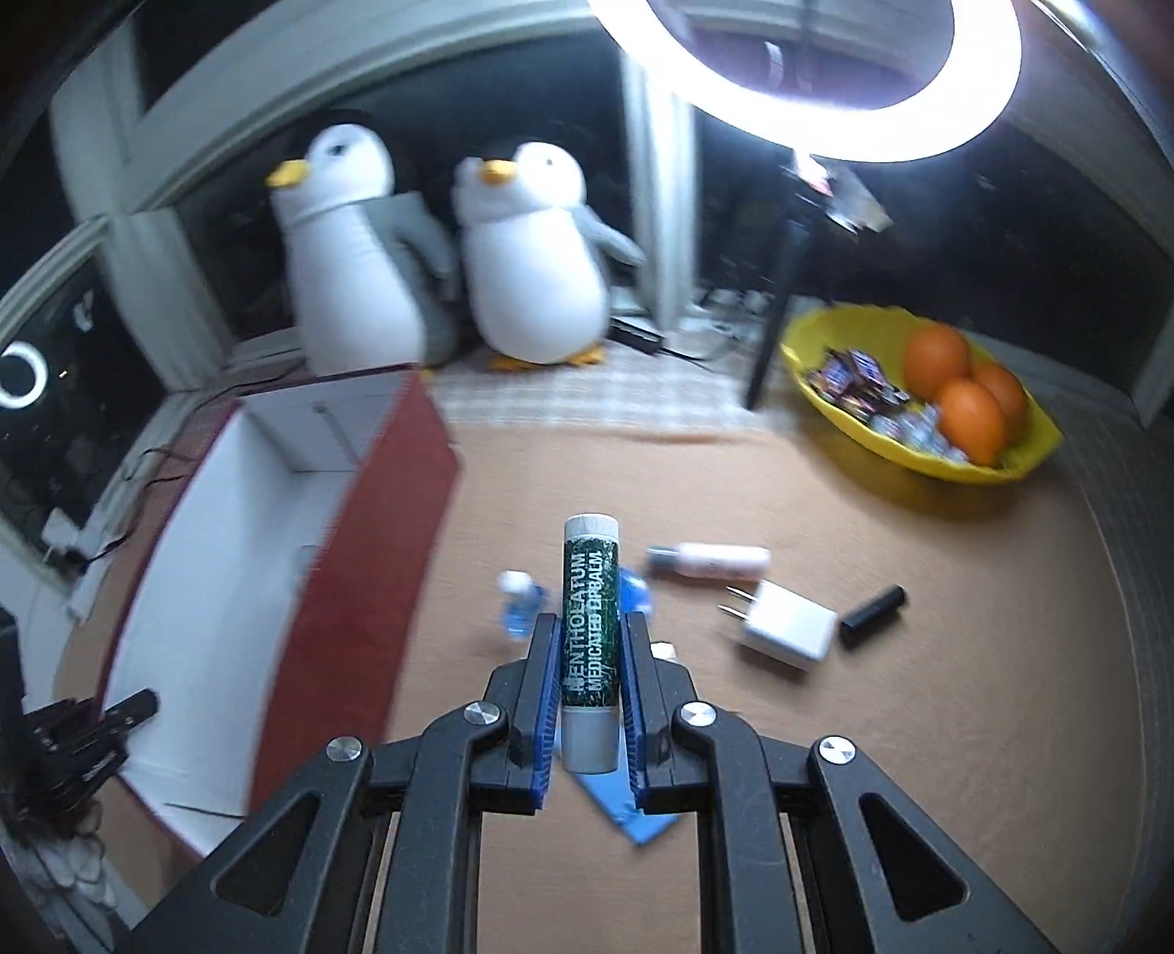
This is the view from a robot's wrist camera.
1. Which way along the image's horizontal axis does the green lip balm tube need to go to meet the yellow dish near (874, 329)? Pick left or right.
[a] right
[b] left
[a]
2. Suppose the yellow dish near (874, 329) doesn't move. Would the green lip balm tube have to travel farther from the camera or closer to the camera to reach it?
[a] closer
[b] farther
[b]
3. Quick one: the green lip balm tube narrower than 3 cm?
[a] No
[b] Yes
[b]
